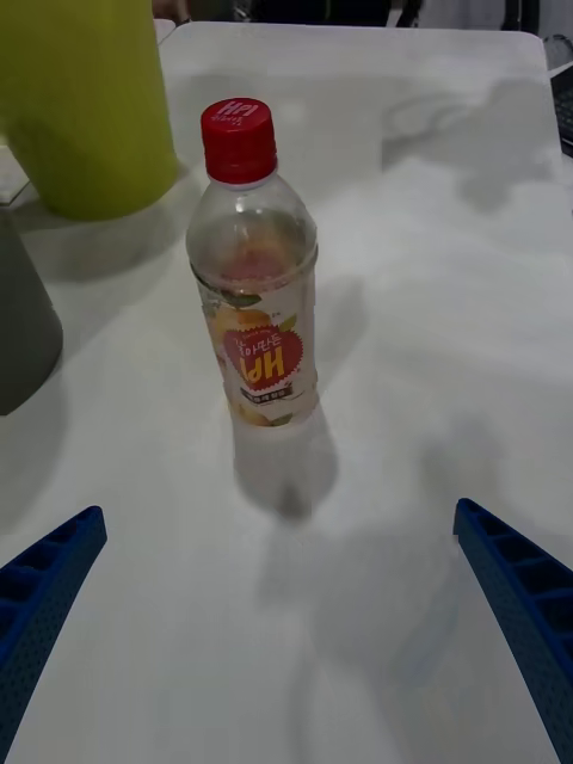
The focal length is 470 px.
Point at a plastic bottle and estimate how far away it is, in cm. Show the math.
Pixel: (253, 256)
Edges: (191, 262), (314, 262)
Span in the image = 314 - 191 = 123 px
Physical span ~ 6.1 cm
Distance = focal length * physical span / span in the image = 470 * 6.1 / 123 = 23.3 cm
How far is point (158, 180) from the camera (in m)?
0.504
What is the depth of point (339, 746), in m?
0.234
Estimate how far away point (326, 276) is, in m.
0.430
